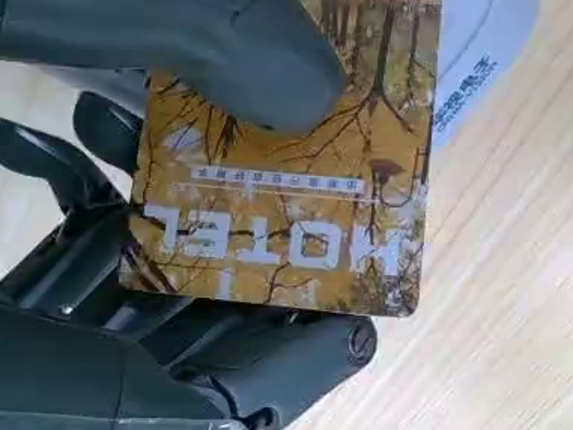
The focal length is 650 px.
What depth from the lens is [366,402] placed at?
0.960ft

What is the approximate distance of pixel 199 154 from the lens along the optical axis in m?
0.118

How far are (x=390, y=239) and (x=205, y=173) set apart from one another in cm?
3.5

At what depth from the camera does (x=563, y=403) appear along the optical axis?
0.337 meters

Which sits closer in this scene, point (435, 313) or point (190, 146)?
point (190, 146)

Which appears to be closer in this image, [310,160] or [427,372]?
[310,160]

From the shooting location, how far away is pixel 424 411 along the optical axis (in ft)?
1.014

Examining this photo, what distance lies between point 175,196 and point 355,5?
0.048 metres

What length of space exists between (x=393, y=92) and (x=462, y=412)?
24.5 cm

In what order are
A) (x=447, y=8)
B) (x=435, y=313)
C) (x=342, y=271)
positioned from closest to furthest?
(x=342, y=271), (x=447, y=8), (x=435, y=313)

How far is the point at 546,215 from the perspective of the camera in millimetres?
251

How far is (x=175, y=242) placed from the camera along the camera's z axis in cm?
11.7

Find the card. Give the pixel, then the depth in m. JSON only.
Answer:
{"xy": [315, 160], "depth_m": 0.116}

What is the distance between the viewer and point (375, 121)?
115 millimetres

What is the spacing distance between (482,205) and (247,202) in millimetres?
146

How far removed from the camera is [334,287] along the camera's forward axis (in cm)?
11.4

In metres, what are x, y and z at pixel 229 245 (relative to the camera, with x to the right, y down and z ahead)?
(-0.010, 0.005, 0.116)

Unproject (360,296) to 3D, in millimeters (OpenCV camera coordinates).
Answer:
(13, 14, 113)
